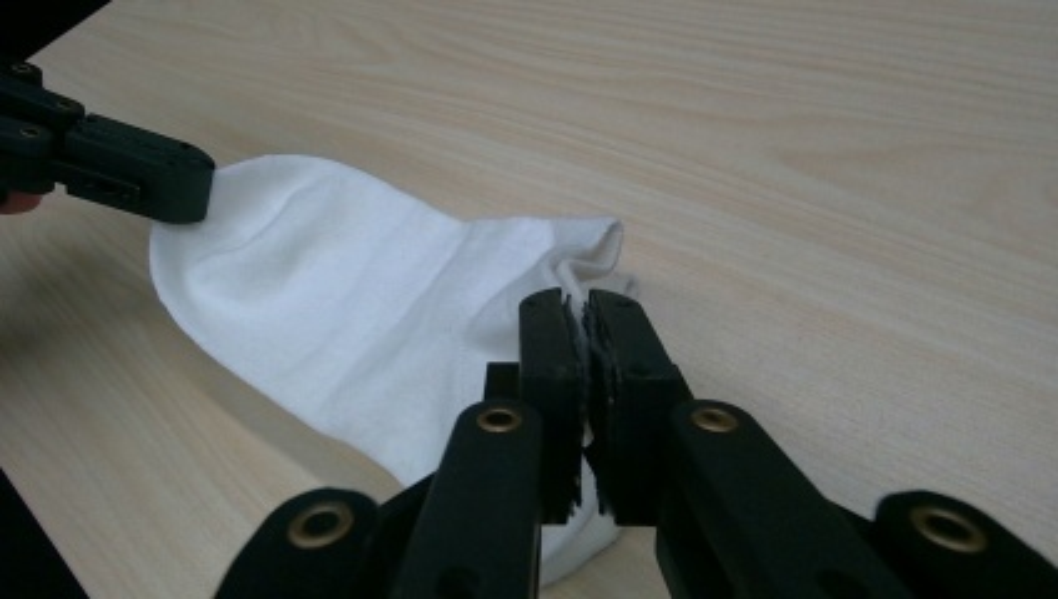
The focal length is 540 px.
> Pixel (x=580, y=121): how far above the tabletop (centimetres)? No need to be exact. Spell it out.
zero centimetres
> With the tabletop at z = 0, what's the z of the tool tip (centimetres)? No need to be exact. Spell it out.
six centimetres
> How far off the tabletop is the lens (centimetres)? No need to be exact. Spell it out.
fifteen centimetres
